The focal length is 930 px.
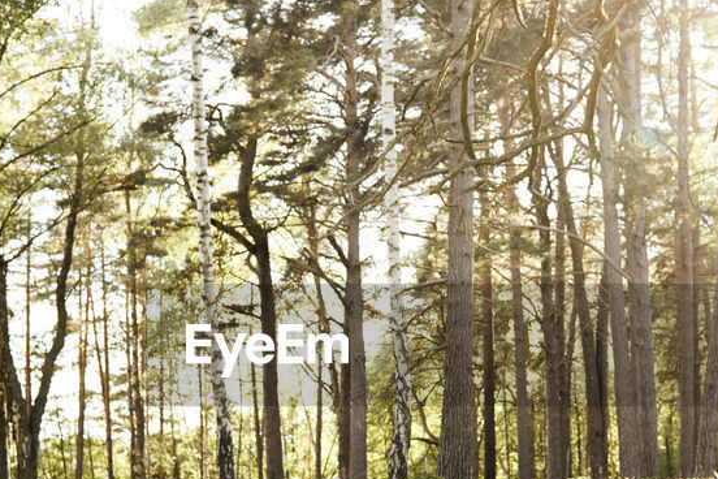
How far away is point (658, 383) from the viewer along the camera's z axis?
3974cm

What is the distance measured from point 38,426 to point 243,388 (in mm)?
24829

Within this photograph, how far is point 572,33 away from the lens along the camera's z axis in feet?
22.5

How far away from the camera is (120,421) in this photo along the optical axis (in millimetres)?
40424

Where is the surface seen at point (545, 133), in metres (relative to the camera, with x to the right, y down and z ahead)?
(1.47, -0.81, 7.34)

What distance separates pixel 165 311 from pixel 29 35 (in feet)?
48.5

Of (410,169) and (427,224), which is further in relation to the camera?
(427,224)

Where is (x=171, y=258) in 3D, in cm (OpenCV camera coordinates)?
(-626, 69, 3140)

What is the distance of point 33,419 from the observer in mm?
21820

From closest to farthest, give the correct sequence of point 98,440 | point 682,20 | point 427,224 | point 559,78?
point 559,78 → point 682,20 → point 427,224 → point 98,440

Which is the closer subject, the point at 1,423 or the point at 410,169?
the point at 410,169

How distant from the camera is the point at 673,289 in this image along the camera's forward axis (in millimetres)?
32959

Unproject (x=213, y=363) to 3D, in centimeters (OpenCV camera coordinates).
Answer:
(-272, 236, 1740)

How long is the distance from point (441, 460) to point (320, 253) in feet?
45.6

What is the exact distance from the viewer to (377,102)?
23.6 m

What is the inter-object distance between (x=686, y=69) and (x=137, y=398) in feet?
81.1

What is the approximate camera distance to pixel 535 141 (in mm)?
6469

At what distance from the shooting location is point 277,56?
22.5 m

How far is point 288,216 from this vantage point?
25498mm

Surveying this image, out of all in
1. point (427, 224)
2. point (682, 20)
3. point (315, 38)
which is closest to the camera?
point (682, 20)

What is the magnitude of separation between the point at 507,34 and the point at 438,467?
8728mm

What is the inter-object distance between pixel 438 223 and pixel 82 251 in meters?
13.4

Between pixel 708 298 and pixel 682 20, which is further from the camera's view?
pixel 708 298
